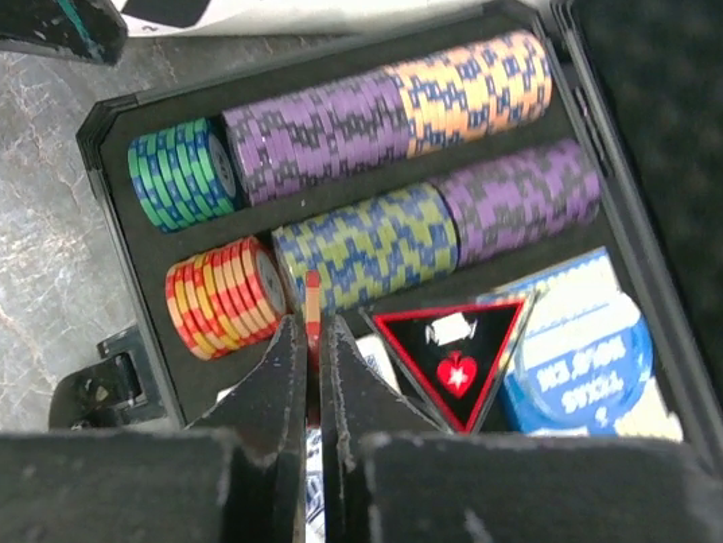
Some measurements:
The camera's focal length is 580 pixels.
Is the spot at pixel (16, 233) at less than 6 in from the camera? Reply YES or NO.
NO
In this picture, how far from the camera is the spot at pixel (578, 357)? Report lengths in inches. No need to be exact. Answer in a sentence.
In this image, the depth of the spot at pixel (578, 357) is roughly 9 in.
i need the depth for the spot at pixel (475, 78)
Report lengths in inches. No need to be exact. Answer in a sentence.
The estimated depth of the spot at pixel (475, 78) from the camera is 9 in.
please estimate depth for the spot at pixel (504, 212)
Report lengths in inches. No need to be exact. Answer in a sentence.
The spot at pixel (504, 212) lies at roughly 9 in from the camera.
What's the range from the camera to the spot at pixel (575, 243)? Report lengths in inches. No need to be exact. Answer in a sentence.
The distance from the camera to the spot at pixel (575, 243) is 10 in.
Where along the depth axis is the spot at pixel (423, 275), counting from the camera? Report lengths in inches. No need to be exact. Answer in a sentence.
The camera is separated from the spot at pixel (423, 275) by 9 in.
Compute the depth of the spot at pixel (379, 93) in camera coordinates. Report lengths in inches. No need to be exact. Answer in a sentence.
In this image, the depth of the spot at pixel (379, 93) is roughly 9 in.
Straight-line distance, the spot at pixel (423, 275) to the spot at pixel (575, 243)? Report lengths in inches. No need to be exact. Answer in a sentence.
A straight line from the spot at pixel (423, 275) to the spot at pixel (575, 243) would be 3 in long.
